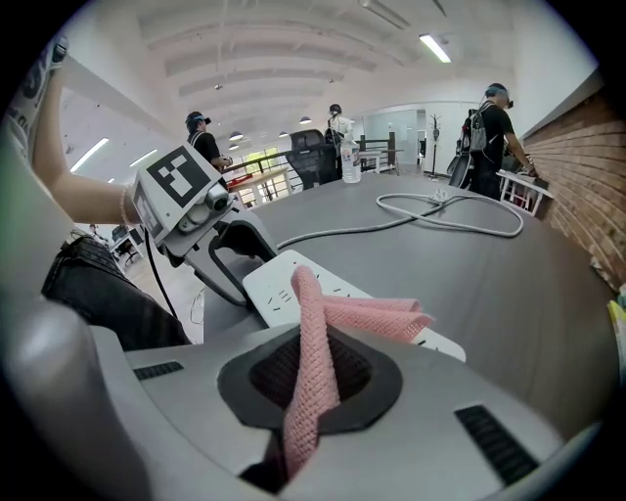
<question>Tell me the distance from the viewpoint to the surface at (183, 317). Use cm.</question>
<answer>111.3 centimetres.</answer>
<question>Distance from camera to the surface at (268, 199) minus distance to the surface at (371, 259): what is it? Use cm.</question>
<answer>299.6 centimetres.</answer>
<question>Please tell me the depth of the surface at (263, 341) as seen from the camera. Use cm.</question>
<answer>6.8 centimetres.</answer>
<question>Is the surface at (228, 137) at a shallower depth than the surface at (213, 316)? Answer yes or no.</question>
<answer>No.</answer>
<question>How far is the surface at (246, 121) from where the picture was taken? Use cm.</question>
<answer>360.9 centimetres.</answer>
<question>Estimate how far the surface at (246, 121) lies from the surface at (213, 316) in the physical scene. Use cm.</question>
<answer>578.9 centimetres.</answer>
